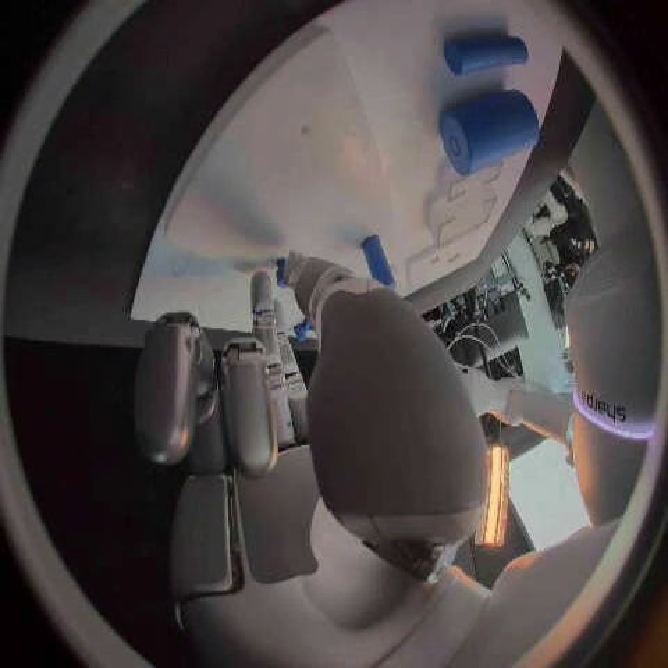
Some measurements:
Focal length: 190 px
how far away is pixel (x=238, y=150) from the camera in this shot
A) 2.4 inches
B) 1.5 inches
A
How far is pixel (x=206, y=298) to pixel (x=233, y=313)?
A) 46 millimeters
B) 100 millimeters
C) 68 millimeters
A
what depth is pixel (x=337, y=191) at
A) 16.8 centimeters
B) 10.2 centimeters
B
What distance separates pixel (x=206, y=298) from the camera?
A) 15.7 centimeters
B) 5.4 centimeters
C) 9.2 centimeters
A
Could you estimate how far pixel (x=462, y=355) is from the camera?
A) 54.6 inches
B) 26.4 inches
A
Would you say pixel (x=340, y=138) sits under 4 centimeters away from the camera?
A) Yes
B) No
B
